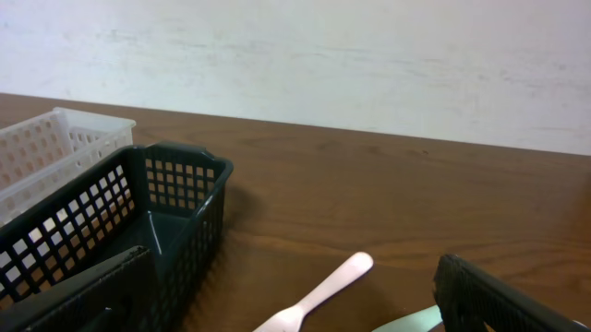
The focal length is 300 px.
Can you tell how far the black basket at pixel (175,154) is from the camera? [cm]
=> 31.1
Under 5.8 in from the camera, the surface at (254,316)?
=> No.
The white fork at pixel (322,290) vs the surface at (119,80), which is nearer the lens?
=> white fork at pixel (322,290)
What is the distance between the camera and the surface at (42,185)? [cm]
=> 27.7
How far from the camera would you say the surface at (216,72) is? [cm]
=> 57.2
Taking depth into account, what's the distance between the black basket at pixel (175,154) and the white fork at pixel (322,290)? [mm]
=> 200
